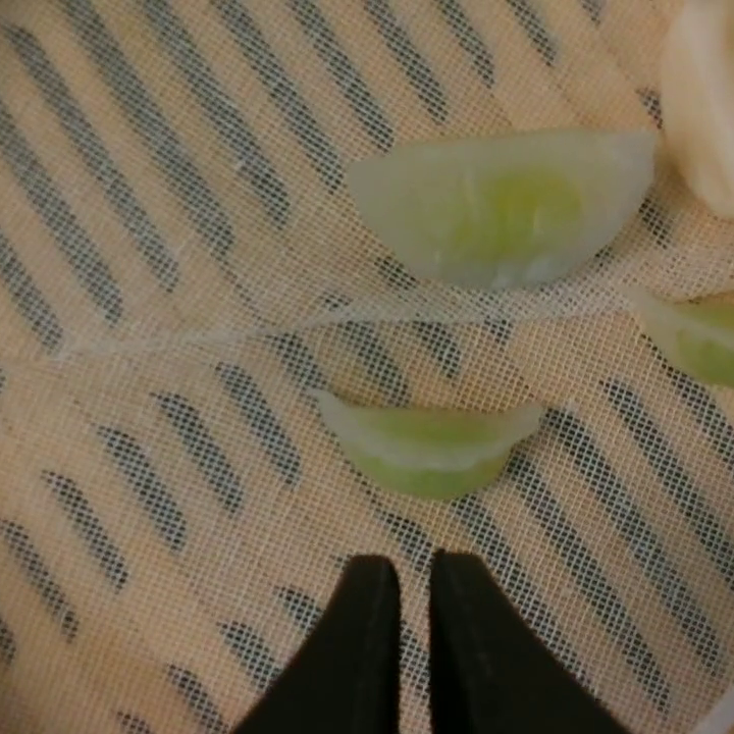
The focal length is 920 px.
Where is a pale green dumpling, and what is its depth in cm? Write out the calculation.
Position in the image: (494, 210)
Opposite edges: (367, 225), (644, 197)
Apparent size = √((644 − 367)² + (225 − 197)²) = 278 px
Physical size ≈ 6.1 cm
Distance from the camera = focal length × physical size ÷ apparent size = 920 × 6.1 ÷ 278 = 20.2 cm
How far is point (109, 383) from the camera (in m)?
0.202
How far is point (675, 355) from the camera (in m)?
0.206
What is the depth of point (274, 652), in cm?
19.9
